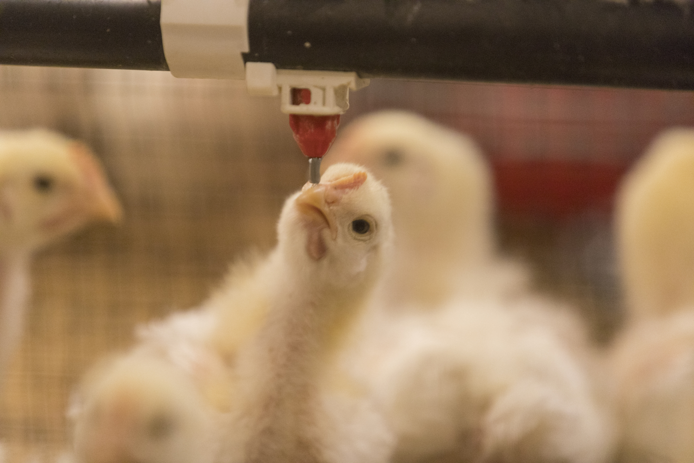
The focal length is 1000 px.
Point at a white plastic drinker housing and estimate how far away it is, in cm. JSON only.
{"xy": [311, 80], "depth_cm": 37.6}
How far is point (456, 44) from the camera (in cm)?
36.7
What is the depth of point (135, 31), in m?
0.371
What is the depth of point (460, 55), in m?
0.368
